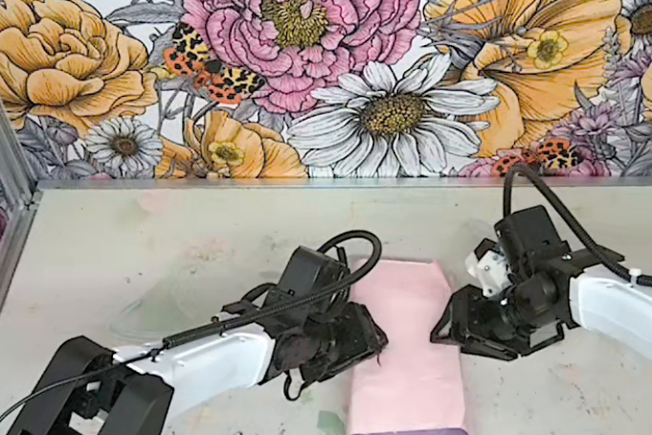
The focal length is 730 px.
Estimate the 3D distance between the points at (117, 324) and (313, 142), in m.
0.436
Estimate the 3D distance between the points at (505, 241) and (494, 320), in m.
0.095
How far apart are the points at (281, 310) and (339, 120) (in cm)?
50.5
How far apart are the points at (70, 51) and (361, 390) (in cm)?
66.8
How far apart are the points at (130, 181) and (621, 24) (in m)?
0.844
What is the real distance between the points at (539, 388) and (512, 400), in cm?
4.3
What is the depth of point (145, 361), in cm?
55.5
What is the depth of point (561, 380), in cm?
100.1
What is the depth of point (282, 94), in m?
1.153
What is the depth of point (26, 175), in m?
1.256
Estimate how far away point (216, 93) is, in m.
1.152
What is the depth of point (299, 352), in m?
0.750
